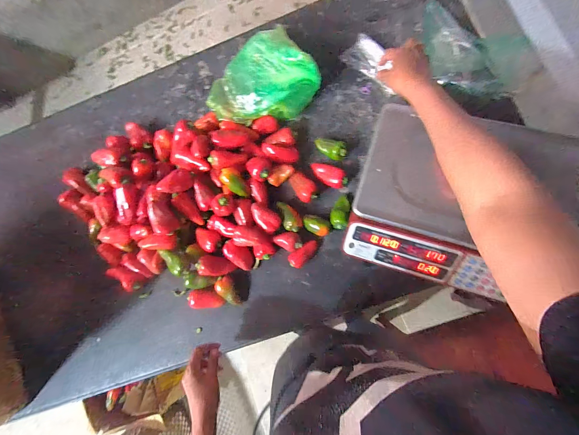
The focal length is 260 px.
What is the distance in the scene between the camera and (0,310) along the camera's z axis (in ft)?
2.221

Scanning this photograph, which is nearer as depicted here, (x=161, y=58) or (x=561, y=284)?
(x=561, y=284)

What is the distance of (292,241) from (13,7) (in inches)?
72.97

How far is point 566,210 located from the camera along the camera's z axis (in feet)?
1.528

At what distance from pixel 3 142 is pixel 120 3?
4.166 feet

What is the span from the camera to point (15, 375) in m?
0.681

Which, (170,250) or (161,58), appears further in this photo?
(161,58)

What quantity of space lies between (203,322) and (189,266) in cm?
13.9

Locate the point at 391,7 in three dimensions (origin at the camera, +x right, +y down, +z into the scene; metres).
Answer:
(0.247, -0.511, 0.642)

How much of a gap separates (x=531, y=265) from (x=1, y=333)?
105.7 cm

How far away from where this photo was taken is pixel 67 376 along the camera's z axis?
25.32 inches

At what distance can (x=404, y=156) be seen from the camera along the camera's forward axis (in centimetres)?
51.1

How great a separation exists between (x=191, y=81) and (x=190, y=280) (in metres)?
0.515

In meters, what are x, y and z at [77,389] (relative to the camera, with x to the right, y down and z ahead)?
(-0.507, 0.411, 0.631)

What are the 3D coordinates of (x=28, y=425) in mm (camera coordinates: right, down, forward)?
(-1380, 1100, 1396)

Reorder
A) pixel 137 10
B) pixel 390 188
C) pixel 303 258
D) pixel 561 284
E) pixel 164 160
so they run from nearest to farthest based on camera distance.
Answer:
pixel 561 284, pixel 390 188, pixel 303 258, pixel 164 160, pixel 137 10

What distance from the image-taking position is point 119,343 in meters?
0.649

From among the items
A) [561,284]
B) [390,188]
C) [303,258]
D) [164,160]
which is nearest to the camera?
[561,284]

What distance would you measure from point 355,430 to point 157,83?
83.2 cm

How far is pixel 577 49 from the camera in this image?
0.451 metres

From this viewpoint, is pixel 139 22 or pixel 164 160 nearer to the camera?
pixel 164 160

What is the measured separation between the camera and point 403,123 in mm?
516

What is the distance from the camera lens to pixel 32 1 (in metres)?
1.311
